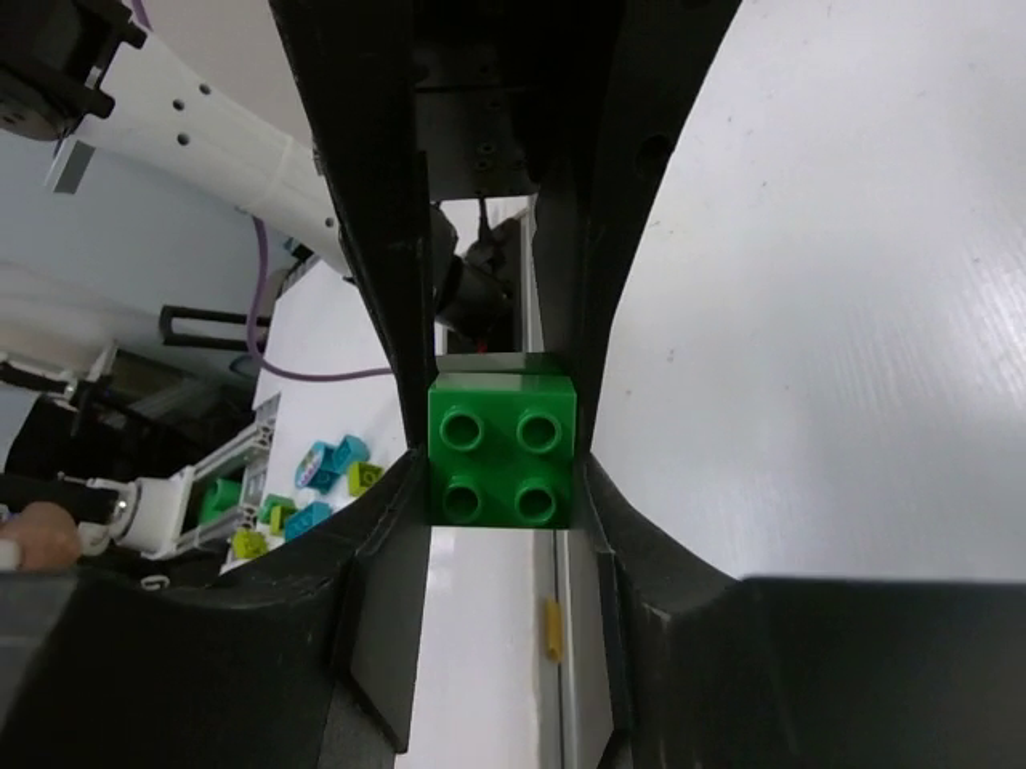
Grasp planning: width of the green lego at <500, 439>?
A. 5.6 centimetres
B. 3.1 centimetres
B.
